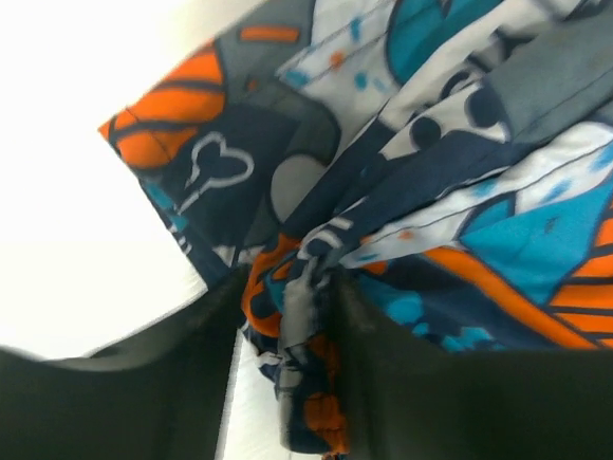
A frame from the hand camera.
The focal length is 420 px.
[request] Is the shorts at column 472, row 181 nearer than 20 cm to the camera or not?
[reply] Yes
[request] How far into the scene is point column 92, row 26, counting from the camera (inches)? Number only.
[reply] 5.2
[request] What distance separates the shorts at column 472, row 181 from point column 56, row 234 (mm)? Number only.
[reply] 151
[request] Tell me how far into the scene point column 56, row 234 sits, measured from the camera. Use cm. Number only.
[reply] 15.1
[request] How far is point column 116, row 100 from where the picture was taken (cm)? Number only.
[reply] 14.1
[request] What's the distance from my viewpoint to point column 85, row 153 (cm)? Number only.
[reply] 14.4
